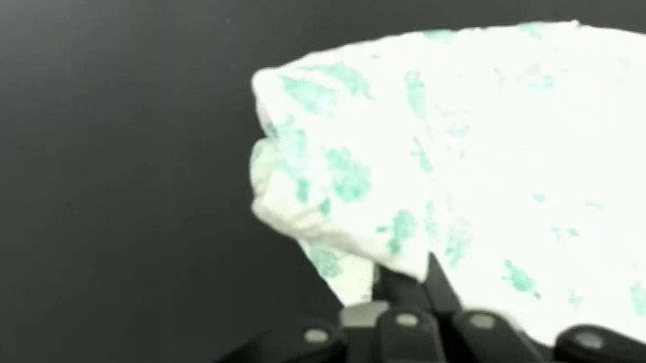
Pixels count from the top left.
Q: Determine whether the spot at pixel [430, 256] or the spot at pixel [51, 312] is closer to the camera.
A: the spot at pixel [430, 256]
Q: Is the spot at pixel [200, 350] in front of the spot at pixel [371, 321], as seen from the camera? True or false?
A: false
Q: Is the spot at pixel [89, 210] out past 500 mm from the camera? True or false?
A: false
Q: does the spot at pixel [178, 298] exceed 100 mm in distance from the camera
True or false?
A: true
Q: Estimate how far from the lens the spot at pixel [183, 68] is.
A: roughly 222 mm
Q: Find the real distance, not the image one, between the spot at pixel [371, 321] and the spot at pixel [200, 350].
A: roughly 121 mm
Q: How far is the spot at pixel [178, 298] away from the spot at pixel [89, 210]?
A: roughly 45 mm
